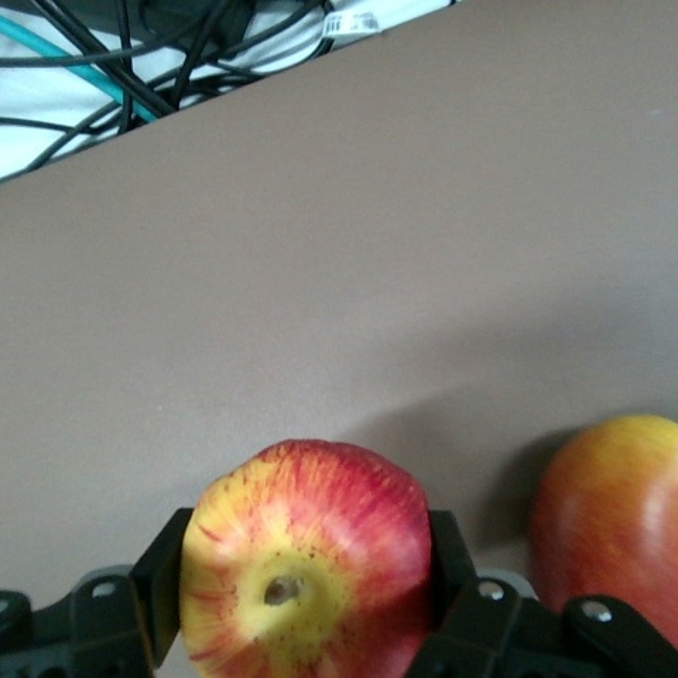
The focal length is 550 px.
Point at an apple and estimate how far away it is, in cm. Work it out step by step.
Location: (307, 558)
Edge pixels: (181, 558), (430, 558)
Size in pixels = 430 - 181 = 249 px
Real size ≈ 5.9 cm
Depth = focal length · real size / size in pixels = 550 · 5.9 / 249 = 13.0 cm
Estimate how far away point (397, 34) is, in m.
0.28
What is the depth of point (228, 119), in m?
0.29
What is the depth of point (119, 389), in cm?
27.8
